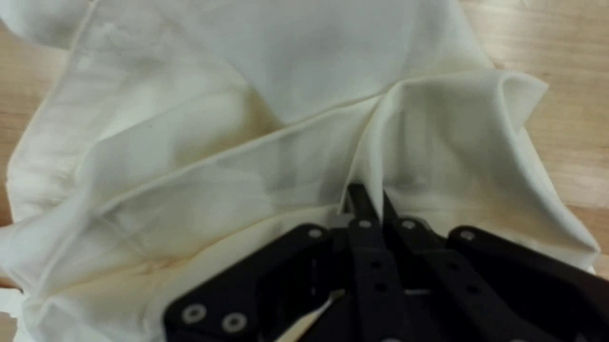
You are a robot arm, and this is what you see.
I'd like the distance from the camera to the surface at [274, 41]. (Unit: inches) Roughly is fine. 6 inches
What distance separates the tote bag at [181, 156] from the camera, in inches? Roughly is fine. 7 inches
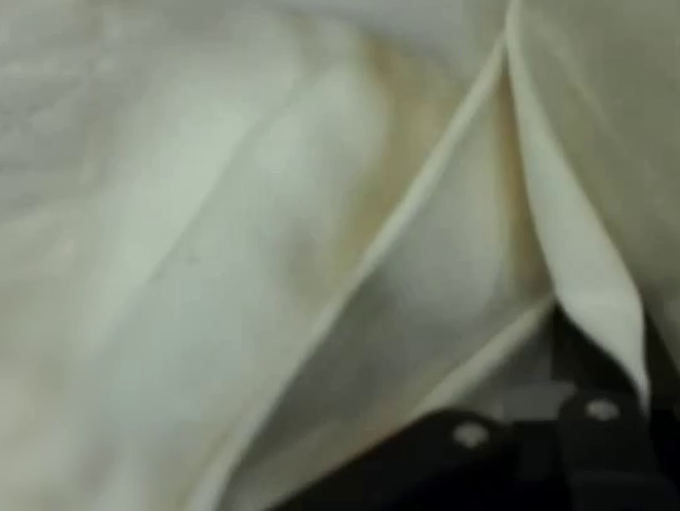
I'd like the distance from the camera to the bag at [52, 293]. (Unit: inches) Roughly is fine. 7 inches
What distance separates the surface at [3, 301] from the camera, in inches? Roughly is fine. 7 inches
